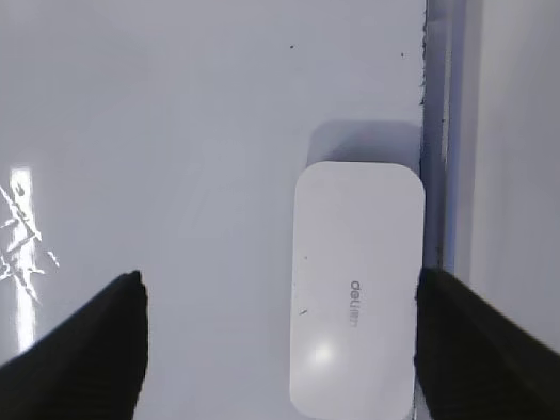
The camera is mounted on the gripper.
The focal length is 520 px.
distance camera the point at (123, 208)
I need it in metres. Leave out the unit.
0.290
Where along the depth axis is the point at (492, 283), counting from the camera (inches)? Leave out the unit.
10.9
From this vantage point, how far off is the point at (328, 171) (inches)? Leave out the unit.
9.7
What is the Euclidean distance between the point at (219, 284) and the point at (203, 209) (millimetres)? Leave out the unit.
42
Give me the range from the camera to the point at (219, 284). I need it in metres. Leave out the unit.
0.290
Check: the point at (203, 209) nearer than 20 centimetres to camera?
no
